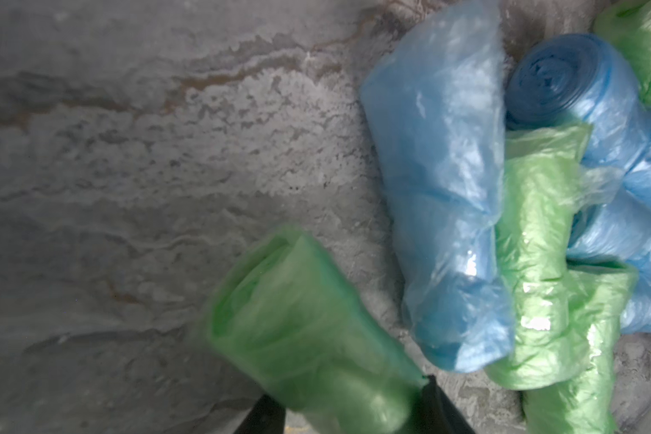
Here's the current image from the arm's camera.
(1) For the blue roll @ (x=432, y=87) to end up at the green roll @ (x=571, y=422), does it shift right or left?
Solution: right
(2) Would a robot that picked up the green roll @ (x=571, y=422) and carried it to the blue roll @ (x=432, y=87) need to move it farther from the camera or closer to the camera?
Solution: closer
(3) Which vertical direction in image space increases the gripper's clearance from the green roll @ (x=571, y=422)?
Solution: up
